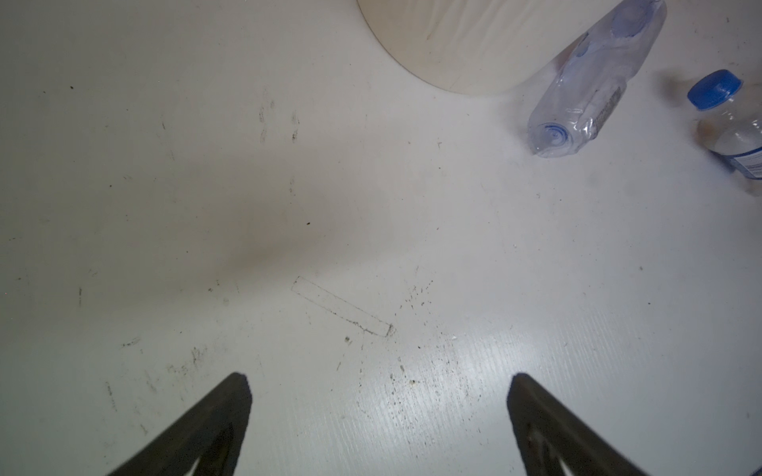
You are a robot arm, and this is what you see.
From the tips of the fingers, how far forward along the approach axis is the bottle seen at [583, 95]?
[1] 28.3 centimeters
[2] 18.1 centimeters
2
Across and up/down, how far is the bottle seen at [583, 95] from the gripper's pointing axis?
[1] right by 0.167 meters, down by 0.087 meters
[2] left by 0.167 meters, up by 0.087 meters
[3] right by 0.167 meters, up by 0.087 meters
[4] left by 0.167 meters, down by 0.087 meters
3
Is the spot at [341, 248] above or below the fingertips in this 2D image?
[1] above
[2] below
1
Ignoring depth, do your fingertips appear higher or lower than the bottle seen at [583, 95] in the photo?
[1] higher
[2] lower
2
